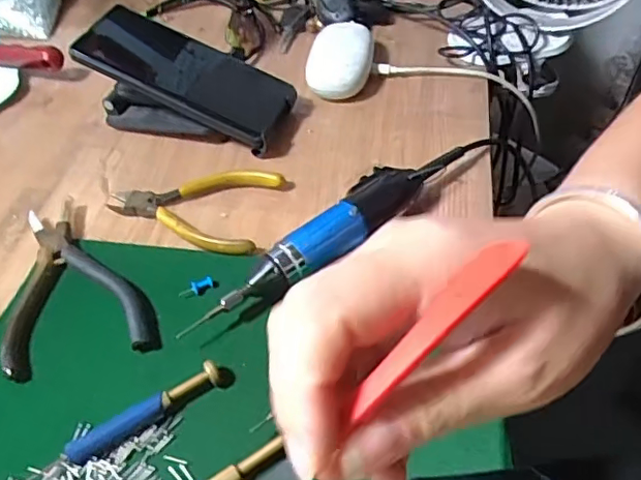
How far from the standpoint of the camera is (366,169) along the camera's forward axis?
1.467ft

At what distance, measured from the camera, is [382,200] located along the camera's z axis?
0.379 meters

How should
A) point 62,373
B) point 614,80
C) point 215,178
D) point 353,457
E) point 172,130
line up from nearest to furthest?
point 353,457
point 62,373
point 215,178
point 172,130
point 614,80

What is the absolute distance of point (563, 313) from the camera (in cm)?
15.2

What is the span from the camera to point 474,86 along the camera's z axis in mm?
502

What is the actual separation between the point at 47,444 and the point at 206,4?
480 millimetres

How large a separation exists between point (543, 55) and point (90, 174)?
410 mm

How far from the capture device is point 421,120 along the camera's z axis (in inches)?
18.69

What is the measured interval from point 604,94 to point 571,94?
3.61 inches

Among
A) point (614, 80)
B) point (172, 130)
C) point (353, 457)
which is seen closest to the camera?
point (353, 457)

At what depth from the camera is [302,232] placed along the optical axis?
363mm

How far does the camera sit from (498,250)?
0.138 m

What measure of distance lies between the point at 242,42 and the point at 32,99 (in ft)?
0.675

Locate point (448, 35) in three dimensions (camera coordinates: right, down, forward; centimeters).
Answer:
(12.3, -19.6, 55.5)

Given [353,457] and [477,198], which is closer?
[353,457]

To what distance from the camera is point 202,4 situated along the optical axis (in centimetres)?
62.6

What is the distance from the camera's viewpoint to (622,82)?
51.70 inches

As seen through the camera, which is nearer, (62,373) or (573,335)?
(573,335)

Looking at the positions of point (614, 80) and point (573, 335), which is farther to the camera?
point (614, 80)

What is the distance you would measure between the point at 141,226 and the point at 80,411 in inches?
5.55

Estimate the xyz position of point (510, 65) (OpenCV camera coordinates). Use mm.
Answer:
(171, -157, 519)

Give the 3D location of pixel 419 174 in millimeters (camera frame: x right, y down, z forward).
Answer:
(68, -45, 395)

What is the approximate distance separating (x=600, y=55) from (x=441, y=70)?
34.68 inches
